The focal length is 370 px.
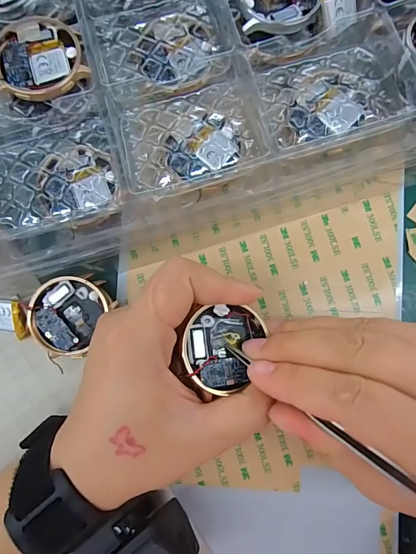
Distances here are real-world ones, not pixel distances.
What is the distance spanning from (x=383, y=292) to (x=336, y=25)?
0.144m

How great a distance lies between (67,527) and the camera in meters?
0.158

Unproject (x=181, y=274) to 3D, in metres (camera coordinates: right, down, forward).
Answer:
(-0.011, -0.001, 0.153)

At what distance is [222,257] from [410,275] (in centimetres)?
11.2

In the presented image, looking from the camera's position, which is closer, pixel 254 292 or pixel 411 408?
pixel 411 408

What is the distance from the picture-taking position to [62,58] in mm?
196

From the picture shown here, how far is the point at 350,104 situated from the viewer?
7.17 inches

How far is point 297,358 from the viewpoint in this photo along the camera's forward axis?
5.90 inches

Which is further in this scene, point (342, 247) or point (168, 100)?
point (342, 247)

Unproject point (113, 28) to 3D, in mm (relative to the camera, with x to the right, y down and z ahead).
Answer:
(-51, -134, 205)

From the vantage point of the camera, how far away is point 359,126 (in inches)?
7.03

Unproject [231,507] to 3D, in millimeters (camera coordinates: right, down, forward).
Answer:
(14, 134, 208)

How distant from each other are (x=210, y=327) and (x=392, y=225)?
131mm

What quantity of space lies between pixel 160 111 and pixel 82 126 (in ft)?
0.135

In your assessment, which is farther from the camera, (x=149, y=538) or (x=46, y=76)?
(x=46, y=76)

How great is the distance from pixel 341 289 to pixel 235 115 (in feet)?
0.377

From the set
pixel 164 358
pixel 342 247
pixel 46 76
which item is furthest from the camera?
pixel 342 247

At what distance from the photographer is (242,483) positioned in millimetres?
209

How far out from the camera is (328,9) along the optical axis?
7.30 inches

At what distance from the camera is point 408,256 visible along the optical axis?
0.221 meters

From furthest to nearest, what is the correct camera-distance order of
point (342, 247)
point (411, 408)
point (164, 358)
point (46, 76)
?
point (342, 247)
point (46, 76)
point (164, 358)
point (411, 408)

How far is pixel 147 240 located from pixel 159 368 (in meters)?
0.096

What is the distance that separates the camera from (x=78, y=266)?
0.209 meters
